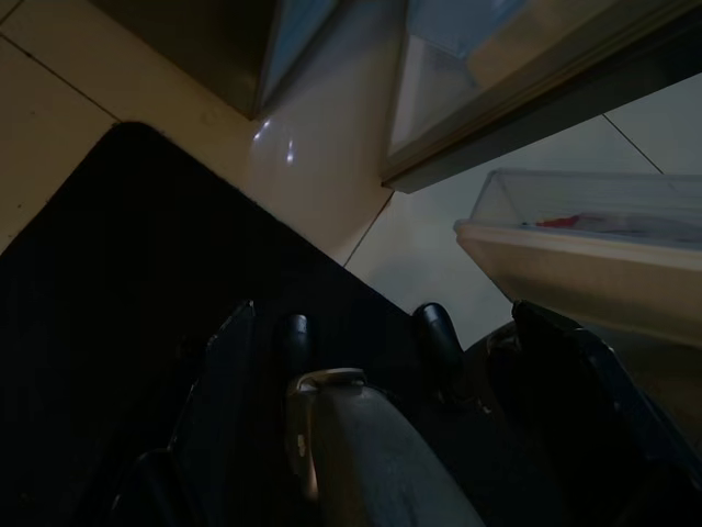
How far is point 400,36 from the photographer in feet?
2.46

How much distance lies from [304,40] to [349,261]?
1.074 feet

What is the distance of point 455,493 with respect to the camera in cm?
19.9

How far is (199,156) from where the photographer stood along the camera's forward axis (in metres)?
0.66

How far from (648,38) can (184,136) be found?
1.948ft

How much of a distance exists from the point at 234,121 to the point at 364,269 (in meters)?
0.30

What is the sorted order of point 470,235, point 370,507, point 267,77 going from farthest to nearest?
1. point 267,77
2. point 470,235
3. point 370,507

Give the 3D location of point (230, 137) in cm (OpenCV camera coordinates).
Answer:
(-18.7, -18.8, 67.3)

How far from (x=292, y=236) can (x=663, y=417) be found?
0.64 m

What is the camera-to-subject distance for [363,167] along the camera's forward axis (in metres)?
0.73

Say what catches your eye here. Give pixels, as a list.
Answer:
- black mat [133,286]

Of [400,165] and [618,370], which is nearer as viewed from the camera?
[618,370]

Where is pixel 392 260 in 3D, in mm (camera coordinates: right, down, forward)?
(60, -3, 736)

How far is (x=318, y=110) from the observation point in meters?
0.71

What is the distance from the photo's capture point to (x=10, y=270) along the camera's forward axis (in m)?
0.59

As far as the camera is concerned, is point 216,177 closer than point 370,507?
No

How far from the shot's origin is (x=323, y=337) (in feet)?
2.27

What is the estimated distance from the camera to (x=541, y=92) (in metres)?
0.31
